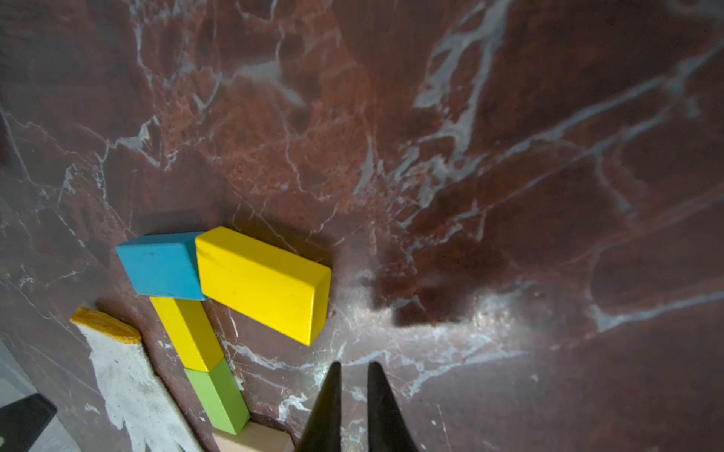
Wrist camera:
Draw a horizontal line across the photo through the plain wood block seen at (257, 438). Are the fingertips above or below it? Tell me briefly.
The fingertips appear above the plain wood block seen at (257, 438) in the photo.

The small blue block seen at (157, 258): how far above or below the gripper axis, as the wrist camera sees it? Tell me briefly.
Just 0.018 metres up.

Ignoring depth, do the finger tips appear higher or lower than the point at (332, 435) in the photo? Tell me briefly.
The finger tips are higher in the photo.

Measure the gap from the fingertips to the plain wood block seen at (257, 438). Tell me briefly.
0.124 metres from the fingertips.

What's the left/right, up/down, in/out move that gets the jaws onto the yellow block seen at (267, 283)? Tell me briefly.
The fingertips need to go 0.036 metres to the left, 0.023 metres up and 0.020 metres forward.

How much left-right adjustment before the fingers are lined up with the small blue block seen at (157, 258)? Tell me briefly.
Roughly 0.099 metres to the left for the small blue block seen at (157, 258).

